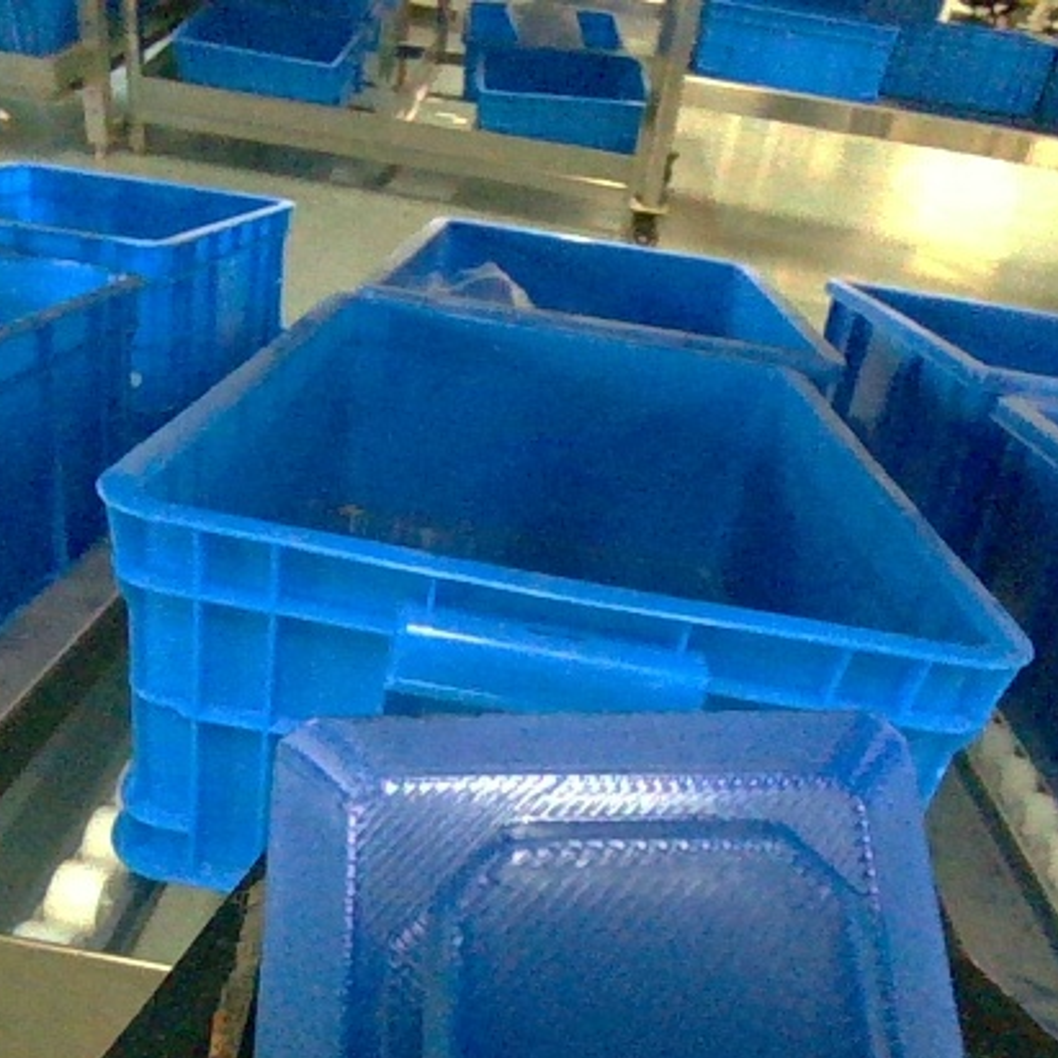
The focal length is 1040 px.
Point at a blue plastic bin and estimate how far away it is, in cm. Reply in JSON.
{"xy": [510, 899], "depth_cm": 6.4}
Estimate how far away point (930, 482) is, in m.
0.82
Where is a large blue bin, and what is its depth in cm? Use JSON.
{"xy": [933, 361], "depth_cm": 81.4}
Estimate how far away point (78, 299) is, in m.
0.61
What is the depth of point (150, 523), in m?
0.34
